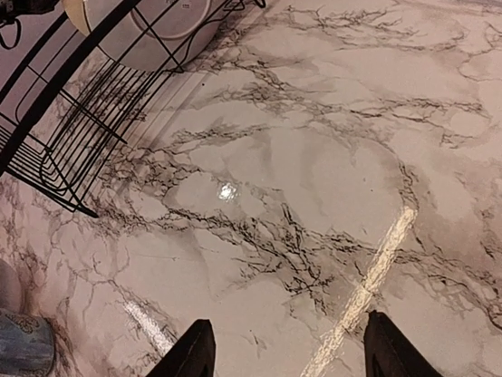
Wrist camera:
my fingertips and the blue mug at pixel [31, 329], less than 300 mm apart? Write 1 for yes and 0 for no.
0
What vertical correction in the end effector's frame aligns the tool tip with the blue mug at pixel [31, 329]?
down: 192 mm
